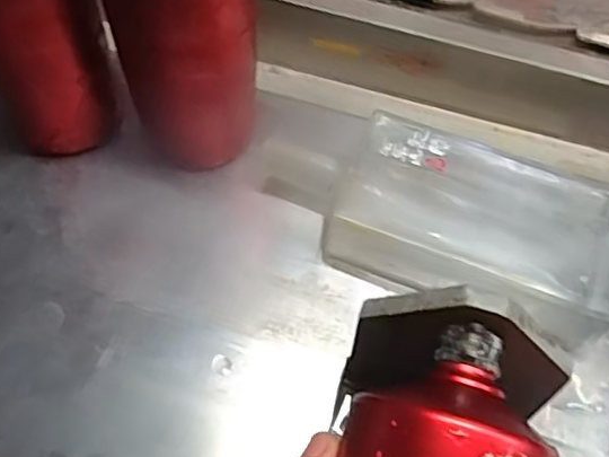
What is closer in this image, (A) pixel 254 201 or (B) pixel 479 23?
(A) pixel 254 201

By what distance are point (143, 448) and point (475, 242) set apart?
8.60 inches

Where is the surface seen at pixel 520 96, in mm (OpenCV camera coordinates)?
(163, -100, 510)

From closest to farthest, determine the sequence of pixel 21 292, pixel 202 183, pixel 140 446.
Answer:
pixel 140 446 → pixel 21 292 → pixel 202 183

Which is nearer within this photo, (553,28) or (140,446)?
(140,446)

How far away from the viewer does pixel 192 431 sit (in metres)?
0.375

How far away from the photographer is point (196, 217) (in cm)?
44.9

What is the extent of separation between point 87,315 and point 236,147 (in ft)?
0.476

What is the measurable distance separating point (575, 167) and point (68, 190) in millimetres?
369

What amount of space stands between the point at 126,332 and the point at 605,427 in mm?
279

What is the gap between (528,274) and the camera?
389 millimetres

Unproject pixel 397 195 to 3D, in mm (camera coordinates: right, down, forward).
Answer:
(55, -19, 404)

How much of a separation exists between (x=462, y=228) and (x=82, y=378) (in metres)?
0.234

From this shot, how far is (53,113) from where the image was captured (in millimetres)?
458

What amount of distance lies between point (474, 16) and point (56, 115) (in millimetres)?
306

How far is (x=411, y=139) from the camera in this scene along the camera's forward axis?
0.419 m

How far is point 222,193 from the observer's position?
1.505ft

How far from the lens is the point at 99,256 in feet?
1.422

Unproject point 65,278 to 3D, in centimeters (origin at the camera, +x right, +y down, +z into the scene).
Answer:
(-14.5, 3.0, 42.2)

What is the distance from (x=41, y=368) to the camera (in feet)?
1.285

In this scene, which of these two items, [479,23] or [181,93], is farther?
[479,23]

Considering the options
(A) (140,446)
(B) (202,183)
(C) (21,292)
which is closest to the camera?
(A) (140,446)

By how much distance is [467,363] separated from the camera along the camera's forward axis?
0.273m
